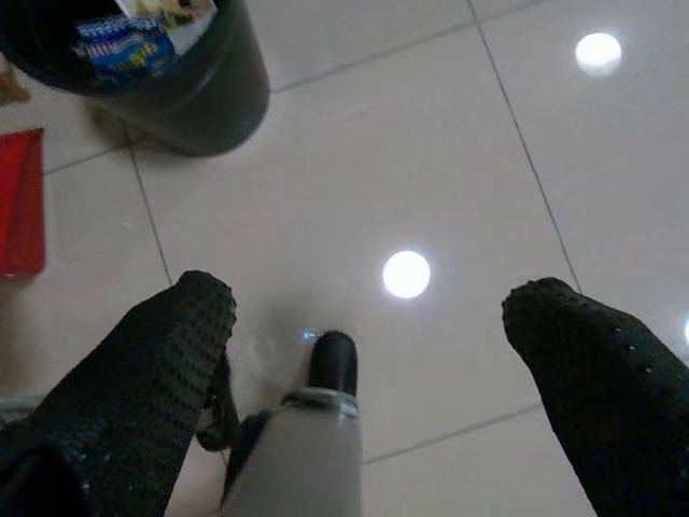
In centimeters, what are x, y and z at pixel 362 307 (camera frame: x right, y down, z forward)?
(3.3, 7.7, 63.9)

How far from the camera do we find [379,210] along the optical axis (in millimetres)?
643

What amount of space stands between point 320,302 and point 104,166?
38.3cm

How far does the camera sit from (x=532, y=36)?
644mm

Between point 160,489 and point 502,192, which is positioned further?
point 502,192

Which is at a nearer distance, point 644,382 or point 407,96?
point 644,382

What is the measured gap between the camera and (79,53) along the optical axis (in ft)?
1.608

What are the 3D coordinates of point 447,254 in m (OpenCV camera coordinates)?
(0.156, 0.000, 0.635)

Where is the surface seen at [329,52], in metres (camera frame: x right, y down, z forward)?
(-0.014, -0.307, 0.663)

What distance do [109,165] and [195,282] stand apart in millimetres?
671

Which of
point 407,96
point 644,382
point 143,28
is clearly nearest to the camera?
point 644,382

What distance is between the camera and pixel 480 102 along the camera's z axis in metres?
0.643

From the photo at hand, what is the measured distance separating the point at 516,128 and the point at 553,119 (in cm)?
5.7

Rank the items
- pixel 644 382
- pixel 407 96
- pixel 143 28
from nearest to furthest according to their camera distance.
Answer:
pixel 644 382 → pixel 143 28 → pixel 407 96

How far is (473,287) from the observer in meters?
0.626

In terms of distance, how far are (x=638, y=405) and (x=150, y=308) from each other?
0.082 m

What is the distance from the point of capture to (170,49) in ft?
1.755

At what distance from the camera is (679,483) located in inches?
2.23

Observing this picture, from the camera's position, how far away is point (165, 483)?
69mm

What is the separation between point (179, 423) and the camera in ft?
0.239

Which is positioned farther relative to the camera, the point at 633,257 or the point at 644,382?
the point at 633,257

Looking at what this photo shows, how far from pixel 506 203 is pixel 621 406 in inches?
23.87

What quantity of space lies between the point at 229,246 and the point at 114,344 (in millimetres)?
596
